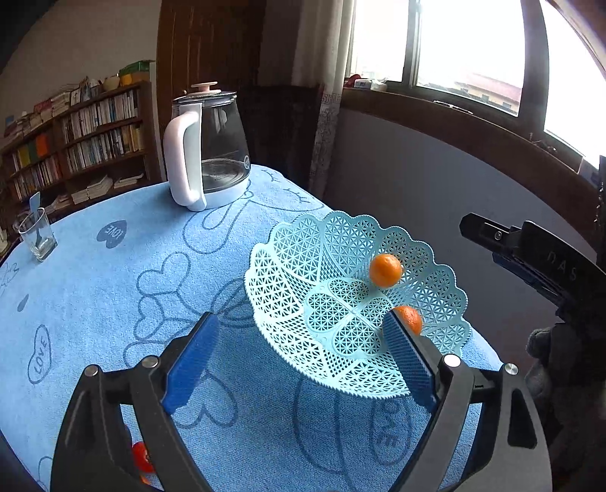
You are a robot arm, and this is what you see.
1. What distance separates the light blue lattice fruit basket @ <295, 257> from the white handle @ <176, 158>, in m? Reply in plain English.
That's roughly 0.197 m.
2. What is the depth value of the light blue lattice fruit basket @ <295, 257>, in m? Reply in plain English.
The camera is 0.257 m from the light blue lattice fruit basket @ <295, 257>.
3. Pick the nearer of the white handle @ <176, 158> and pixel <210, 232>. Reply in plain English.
the white handle @ <176, 158>
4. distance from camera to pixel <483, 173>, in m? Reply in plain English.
Maybe 0.460 m.
